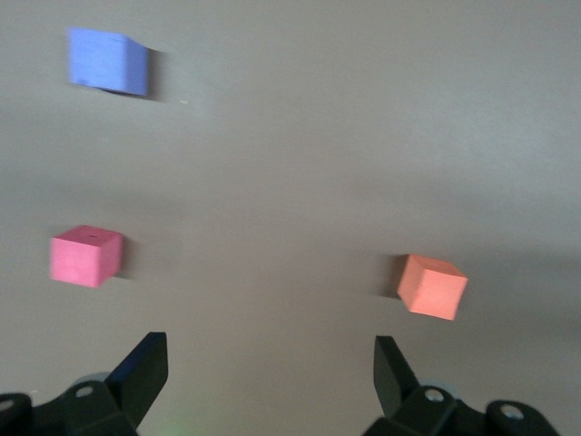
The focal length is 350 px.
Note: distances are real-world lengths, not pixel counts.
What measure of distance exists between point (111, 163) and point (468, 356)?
0.599 metres

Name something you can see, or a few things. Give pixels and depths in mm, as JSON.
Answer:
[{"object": "pink cube", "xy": [84, 254], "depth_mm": 448}]

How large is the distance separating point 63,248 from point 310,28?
0.417 m

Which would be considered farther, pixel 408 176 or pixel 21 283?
pixel 21 283

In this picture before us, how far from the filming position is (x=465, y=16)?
421 mm

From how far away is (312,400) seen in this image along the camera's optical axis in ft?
1.865

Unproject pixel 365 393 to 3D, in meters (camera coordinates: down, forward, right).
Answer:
(0.277, 0.564, 0.116)

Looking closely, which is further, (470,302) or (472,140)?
(470,302)

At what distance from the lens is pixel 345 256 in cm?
50.4

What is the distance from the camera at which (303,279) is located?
0.514 m

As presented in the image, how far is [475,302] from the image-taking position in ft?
1.707

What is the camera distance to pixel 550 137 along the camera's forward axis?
45.7cm

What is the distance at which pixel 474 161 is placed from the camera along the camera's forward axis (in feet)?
1.531

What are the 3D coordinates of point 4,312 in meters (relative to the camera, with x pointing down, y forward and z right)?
(0.138, 0.536, -0.443)

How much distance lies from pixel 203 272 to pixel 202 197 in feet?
0.363

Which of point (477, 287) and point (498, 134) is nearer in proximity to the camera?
point (498, 134)

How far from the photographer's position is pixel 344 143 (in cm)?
46.3

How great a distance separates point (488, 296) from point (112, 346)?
582 millimetres
